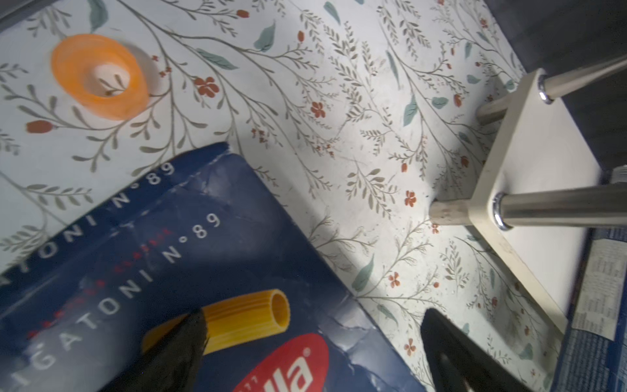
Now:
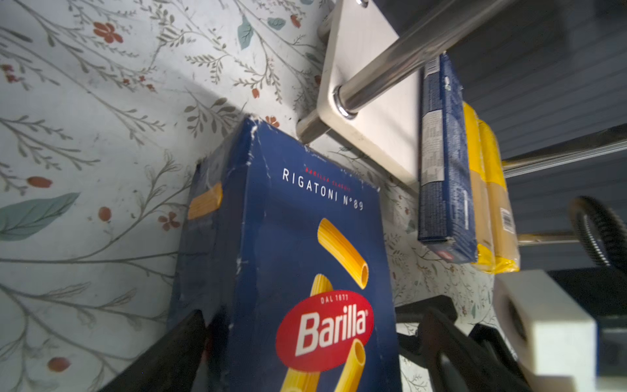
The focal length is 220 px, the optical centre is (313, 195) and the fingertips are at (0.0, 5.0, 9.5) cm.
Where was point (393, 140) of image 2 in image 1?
[545, 258]
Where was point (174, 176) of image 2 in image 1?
[326, 229]
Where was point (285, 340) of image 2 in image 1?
out of view
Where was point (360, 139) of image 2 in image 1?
[507, 251]
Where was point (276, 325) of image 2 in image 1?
out of view
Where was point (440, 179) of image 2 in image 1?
[607, 336]
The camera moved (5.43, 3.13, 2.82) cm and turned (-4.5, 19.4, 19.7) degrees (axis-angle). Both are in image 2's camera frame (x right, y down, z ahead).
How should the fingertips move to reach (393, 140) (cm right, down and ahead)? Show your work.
In image 1: (545, 258)
Lens distortion: small, but non-square pixels can throw off triangulation
Depth by eye ≈ 23.9 cm
Right of the camera ≈ 8.7 cm
Down from the camera ≈ -5.7 cm
Offset = (right, down, depth) - fingertips = (8.7, -5.7, 23.9) - (0.0, 5.0, 9.5) = (8.7, -10.7, 14.4) cm
Between the fingers? no
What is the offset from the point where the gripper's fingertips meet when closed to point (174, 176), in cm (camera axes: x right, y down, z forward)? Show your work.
In image 1: (326, 229)
Lens distortion: small
Without the rotation = (326, 229) rotated by (4.5, -19.4, -19.7) degrees = (260, 219)
Shift in x = 260 - 174 = 86 px
Pixels from centre = 260 - 313 = -53 px
Depth = (focal length * move right - pixels from centre * move ahead) / shift = (220 * 5.43 - (-53) * 2.82) / 86 = (1194.6 - (-149.46)) / 86 = 1344.06 / 86 = 15.6 cm
Right of the camera = (x - centre x) * depth / focal length = (174 - 313) * 15.6 / 220 = -9.9 cm
Down from the camera = (y - centre y) * depth / focal length = (176 - 195) * 15.6 / 220 = -1.3 cm
Offset = (right, down, depth) - fingertips = (-9.9, -1.3, 15.6) - (0.0, 5.0, 9.5) = (-9.9, -6.3, 6.1) cm
Between the fingers? no
